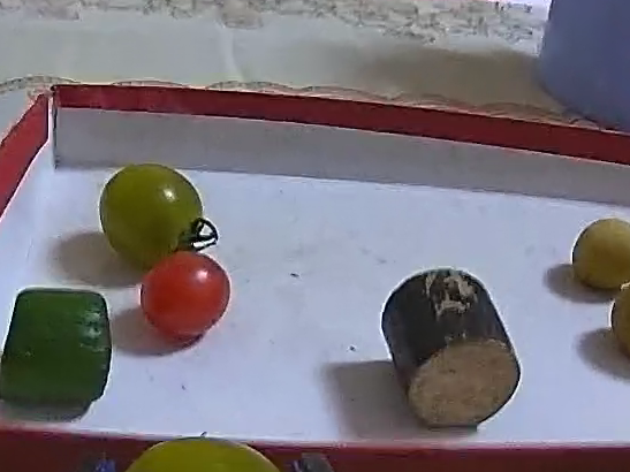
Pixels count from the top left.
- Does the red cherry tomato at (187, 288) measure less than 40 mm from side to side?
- yes
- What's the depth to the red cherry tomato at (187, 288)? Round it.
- 10 in
